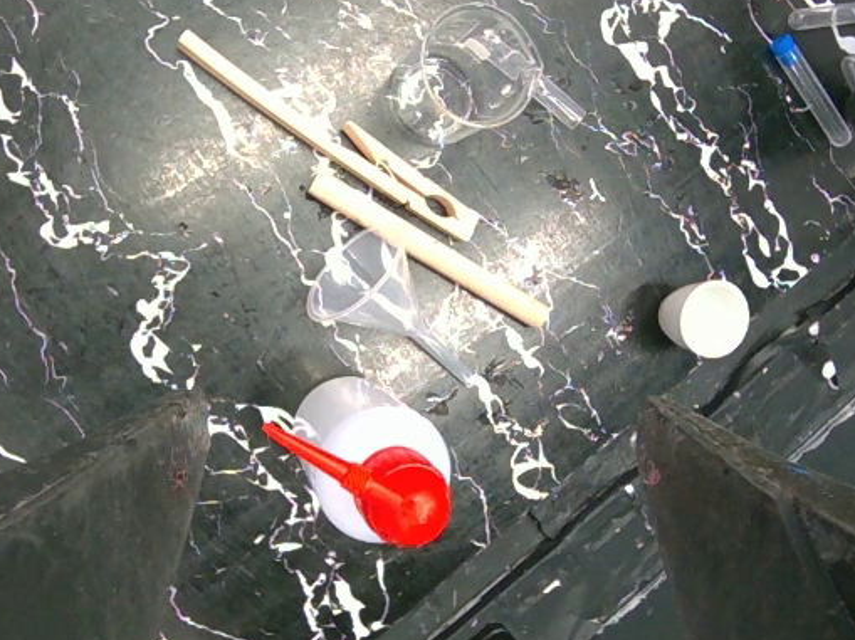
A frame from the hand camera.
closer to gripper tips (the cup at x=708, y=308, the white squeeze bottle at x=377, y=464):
white squeeze bottle
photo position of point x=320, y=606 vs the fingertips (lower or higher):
lower
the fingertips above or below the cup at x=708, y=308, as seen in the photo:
below
